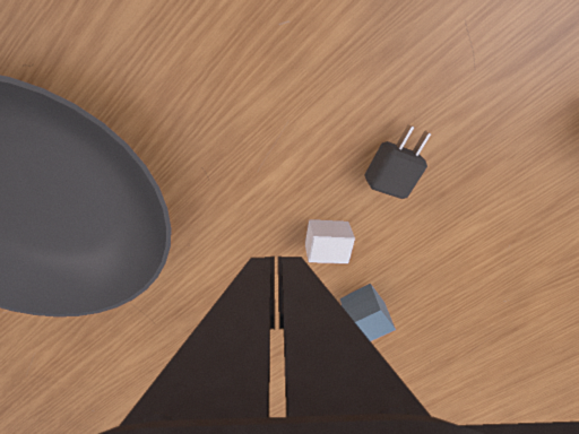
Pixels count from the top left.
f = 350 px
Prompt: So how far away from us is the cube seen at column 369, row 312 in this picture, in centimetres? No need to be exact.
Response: Close to 28 centimetres.

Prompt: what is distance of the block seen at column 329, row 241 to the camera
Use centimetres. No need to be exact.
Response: Around 25 centimetres.

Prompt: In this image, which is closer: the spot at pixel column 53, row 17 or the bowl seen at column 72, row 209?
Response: The spot at pixel column 53, row 17 is in front.

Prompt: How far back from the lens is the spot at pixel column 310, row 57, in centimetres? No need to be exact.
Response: About 20 centimetres.

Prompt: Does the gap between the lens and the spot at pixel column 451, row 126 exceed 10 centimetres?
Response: Yes

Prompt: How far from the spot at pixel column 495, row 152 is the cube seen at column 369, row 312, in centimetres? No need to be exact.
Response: Around 15 centimetres.

